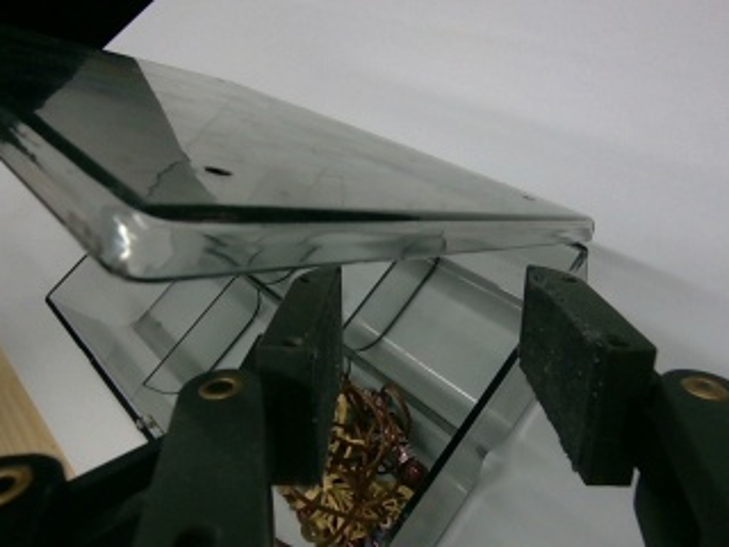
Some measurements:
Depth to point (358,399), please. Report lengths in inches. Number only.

6.7

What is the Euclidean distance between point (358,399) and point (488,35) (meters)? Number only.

0.204

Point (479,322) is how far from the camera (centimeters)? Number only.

18.3

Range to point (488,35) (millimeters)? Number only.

259

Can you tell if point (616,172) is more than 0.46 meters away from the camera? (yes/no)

no

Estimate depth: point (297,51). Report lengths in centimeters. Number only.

32.3

